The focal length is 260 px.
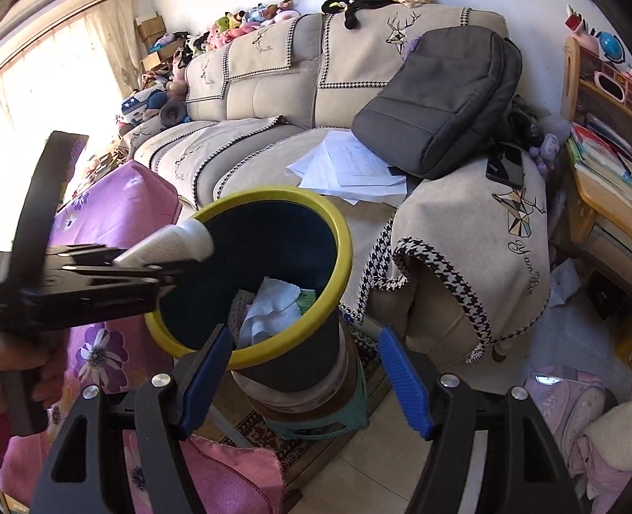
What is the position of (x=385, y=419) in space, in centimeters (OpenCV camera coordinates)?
(21.9, 49.5, 66.1)

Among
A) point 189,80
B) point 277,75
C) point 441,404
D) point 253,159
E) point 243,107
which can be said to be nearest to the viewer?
point 441,404

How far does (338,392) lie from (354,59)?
3.527 ft

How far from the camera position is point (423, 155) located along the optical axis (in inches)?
16.12

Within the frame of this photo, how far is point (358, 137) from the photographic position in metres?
0.595

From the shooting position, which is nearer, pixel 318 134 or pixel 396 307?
pixel 396 307

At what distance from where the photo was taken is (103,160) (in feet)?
6.101

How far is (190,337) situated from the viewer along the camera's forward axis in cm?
27.2

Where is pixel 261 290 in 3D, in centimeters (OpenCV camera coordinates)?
(-8.8, 5.3, 41.1)

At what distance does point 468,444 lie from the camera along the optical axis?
0.145 ft

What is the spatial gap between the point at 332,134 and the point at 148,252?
0.602 meters

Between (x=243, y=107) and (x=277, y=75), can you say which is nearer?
(x=277, y=75)

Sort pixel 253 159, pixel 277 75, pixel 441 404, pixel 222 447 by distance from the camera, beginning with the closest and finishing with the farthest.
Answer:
pixel 441 404, pixel 222 447, pixel 253 159, pixel 277 75

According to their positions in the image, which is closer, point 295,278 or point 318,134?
point 295,278

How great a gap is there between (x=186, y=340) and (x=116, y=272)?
0.527 ft

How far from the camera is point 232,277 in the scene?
388 mm

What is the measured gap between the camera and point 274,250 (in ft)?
1.261

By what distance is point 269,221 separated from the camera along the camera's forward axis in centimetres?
34.5

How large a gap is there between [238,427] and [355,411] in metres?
0.444

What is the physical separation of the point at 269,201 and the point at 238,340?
213 millimetres

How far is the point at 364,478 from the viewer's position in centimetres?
54.4

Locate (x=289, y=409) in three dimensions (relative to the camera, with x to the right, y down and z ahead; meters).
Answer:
(-0.047, 0.281, 0.418)

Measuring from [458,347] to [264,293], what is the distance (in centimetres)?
44.7
